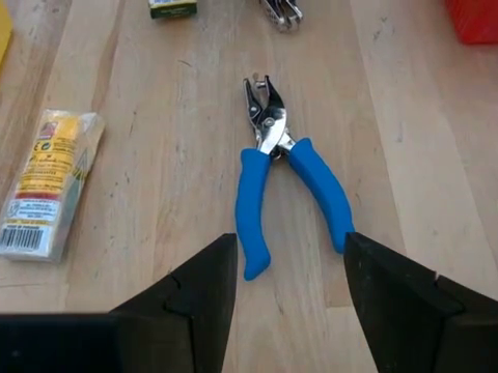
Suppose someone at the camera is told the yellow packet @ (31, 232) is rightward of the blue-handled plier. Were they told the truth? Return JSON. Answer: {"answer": "no"}
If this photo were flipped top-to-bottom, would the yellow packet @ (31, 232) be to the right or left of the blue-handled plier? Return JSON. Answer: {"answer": "left"}
